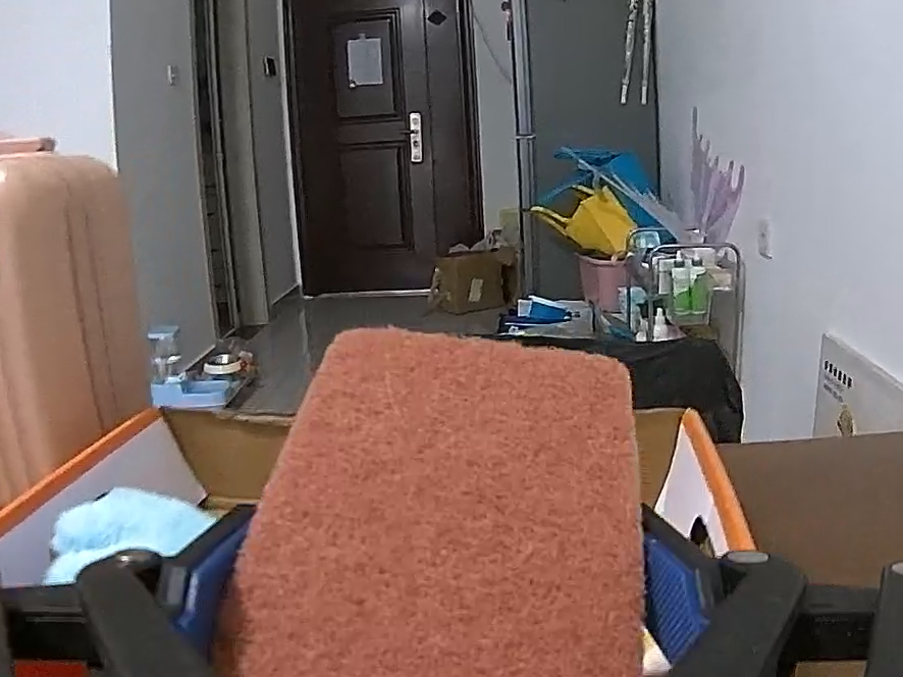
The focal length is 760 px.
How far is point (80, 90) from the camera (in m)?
2.43
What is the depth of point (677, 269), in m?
1.79
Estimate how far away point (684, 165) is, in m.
2.44
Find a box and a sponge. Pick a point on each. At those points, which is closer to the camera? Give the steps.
Box: at (715, 491), depth ≈ 31.4 cm
Sponge: at (450, 522), depth ≈ 12.0 cm
Compare the depths: 12.0 < 31.4
Answer: sponge
